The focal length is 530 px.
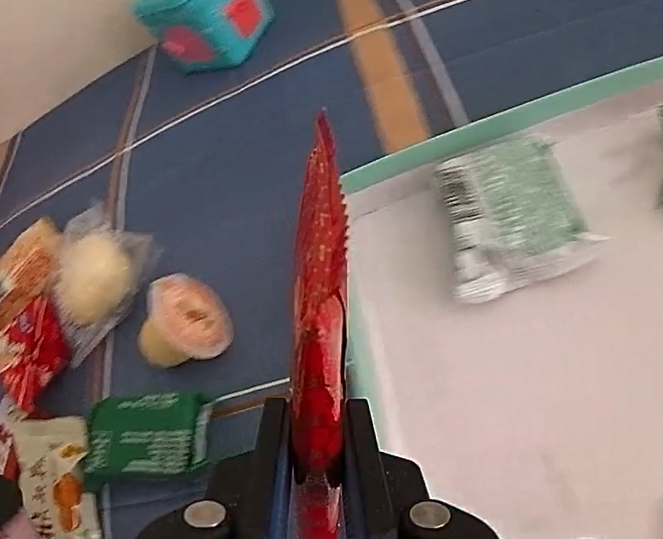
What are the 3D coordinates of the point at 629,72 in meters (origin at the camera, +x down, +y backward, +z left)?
(-0.094, -0.209, -0.143)

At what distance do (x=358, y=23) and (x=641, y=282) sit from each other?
26.1 centimetres

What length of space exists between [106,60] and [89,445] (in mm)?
410

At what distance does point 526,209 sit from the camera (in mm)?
200

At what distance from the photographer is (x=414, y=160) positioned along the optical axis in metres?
0.237

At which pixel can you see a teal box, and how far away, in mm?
[206, 7], 337 mm

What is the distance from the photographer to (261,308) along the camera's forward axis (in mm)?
262

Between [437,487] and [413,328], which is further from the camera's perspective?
[413,328]

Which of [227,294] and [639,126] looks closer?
[639,126]

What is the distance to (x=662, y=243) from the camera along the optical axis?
0.632ft

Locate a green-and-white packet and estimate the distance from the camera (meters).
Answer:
(513,211), 0.201 meters

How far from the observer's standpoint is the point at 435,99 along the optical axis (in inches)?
11.17

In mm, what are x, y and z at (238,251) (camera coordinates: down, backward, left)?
(-10, -286, 51)

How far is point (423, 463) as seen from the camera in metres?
0.193

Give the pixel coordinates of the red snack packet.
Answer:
[319,288]

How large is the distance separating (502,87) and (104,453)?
0.283 m

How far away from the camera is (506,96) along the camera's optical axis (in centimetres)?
26.5

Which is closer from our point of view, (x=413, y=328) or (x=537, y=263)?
(x=537, y=263)

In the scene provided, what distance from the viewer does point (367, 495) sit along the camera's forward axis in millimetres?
82

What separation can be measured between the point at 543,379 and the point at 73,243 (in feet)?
0.847
